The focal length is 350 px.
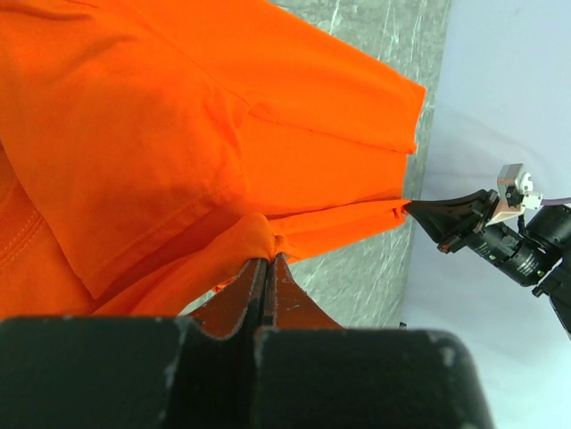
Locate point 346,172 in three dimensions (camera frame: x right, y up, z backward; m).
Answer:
(0.081, 0.058, -0.454)

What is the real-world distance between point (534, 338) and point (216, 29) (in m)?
0.748

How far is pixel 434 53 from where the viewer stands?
60.6 cm

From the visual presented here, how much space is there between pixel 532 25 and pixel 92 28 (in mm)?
679

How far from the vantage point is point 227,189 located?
0.302m

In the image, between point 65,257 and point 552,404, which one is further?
point 552,404

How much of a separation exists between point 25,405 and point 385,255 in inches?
25.23

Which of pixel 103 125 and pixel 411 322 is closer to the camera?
pixel 103 125

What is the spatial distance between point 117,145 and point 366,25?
0.344 m

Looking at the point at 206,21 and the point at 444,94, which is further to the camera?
the point at 444,94

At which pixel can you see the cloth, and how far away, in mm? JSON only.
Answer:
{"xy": [161, 152], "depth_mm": 249}

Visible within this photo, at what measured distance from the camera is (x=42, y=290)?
8.26 inches

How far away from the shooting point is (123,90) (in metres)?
0.219

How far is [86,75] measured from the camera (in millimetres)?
201

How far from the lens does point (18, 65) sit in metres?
0.176

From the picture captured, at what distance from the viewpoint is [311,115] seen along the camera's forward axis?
36.7 centimetres

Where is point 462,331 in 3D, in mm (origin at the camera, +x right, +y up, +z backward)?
(379, -242, -735)

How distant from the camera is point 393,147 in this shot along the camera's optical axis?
0.524 metres
